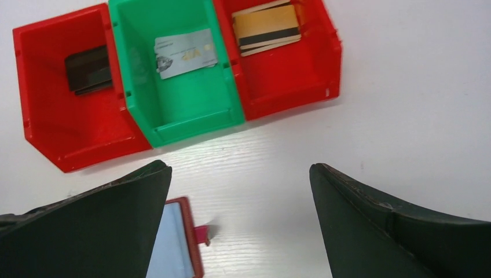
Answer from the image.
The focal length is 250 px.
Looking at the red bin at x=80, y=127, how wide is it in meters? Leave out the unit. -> 0.119
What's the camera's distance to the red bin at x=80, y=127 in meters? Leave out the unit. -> 0.347
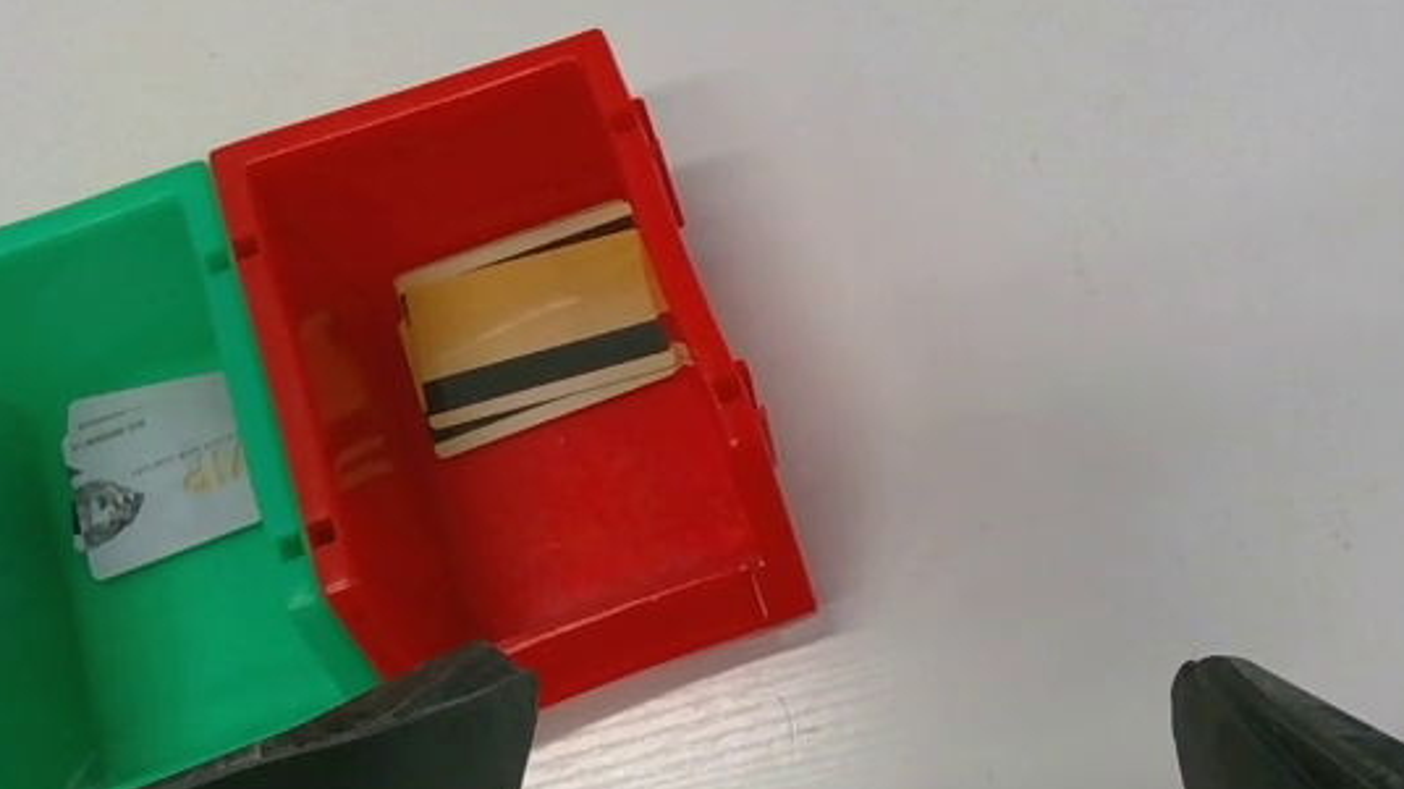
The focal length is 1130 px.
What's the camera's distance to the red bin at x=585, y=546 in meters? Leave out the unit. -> 0.370
